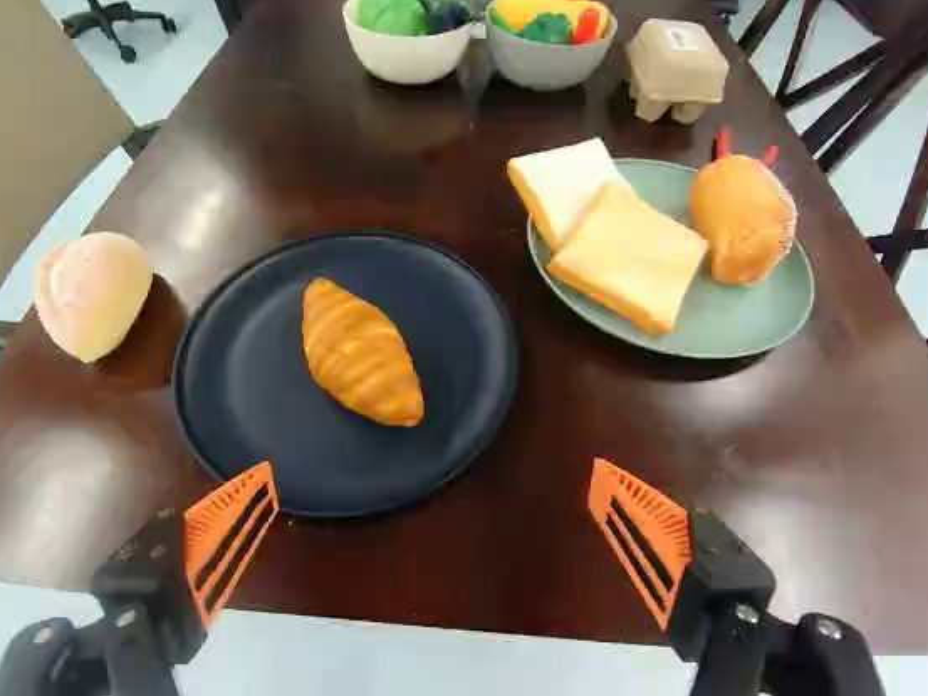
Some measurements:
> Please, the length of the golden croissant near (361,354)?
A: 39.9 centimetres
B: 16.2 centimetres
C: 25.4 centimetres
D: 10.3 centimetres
D
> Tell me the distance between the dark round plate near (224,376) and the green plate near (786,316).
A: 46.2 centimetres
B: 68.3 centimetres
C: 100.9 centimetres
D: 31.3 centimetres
A
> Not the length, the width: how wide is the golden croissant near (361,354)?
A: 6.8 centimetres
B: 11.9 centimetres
A
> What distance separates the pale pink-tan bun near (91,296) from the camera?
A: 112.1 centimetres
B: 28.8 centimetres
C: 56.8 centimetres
B
